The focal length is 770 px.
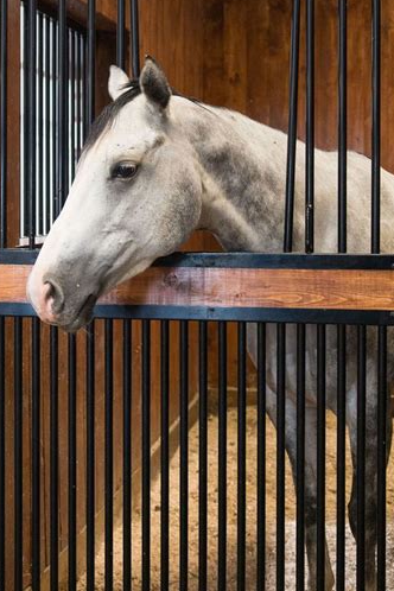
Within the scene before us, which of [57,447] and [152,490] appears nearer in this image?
[57,447]

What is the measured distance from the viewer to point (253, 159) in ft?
5.91

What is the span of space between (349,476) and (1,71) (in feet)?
8.78

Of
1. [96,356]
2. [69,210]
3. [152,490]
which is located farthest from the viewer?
[152,490]

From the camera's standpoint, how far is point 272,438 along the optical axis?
4.41 metres

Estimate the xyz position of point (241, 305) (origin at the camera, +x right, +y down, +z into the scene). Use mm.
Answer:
(100, 22, 1716)

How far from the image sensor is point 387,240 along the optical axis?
1.99m

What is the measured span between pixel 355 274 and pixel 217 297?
31cm

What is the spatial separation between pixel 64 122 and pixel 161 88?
13.2 inches

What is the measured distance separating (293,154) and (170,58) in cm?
232

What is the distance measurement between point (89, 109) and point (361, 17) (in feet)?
10.8

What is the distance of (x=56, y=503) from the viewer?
191 cm

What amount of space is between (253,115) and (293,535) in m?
2.77

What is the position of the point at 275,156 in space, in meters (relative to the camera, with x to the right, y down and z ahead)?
(0.19, -0.34, 1.87)

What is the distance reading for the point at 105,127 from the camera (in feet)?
5.27

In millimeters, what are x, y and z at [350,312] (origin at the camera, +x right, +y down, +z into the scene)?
(337, 38, 1674)

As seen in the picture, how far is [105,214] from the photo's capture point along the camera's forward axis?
5.17ft

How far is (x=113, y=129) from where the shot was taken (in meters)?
1.60

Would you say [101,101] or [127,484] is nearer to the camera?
[127,484]

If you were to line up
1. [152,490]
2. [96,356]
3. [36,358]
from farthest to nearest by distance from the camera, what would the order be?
[152,490] > [96,356] > [36,358]

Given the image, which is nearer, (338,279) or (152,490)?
(338,279)

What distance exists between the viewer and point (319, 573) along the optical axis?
1.77 m

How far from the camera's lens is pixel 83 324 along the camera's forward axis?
1.60m
